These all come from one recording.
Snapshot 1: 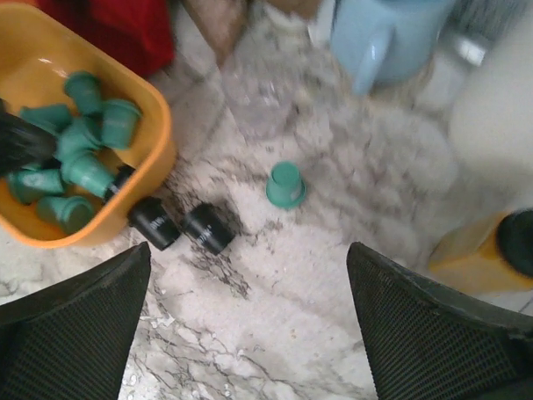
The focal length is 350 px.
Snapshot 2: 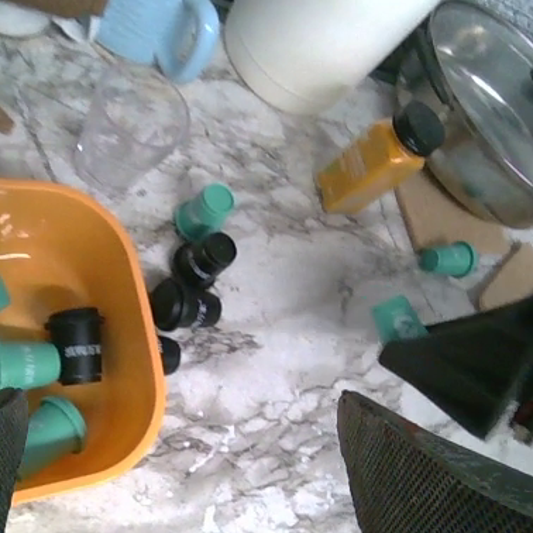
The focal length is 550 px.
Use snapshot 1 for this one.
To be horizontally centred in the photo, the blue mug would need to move left.
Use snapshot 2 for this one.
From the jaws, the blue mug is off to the left as seen in the photo.
